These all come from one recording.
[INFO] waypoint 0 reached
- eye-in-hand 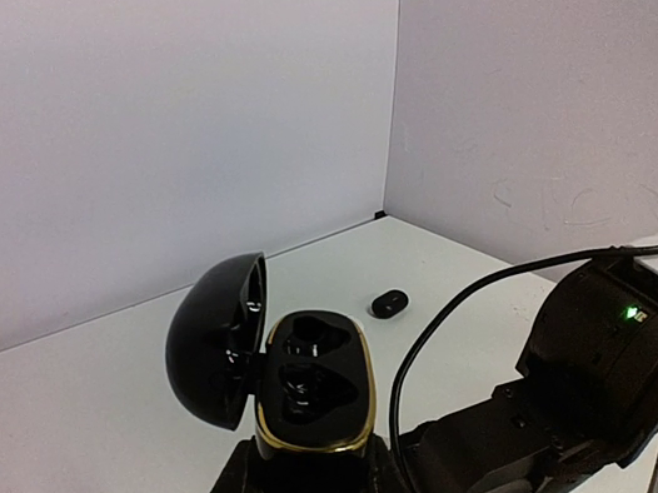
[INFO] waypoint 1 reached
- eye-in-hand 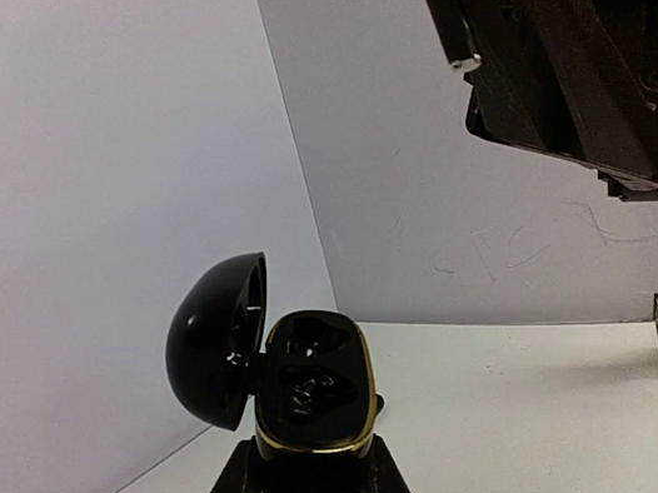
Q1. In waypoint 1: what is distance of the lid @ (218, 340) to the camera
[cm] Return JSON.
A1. {"estimate_cm": 7.7}

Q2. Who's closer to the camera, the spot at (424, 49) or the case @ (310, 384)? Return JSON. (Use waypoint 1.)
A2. {"estimate": "case @ (310, 384)"}

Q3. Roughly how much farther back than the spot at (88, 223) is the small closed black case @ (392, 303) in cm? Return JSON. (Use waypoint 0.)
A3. {"estimate_cm": 9.3}

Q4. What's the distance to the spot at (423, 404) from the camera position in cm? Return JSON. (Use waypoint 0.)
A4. {"estimate_cm": 47.1}

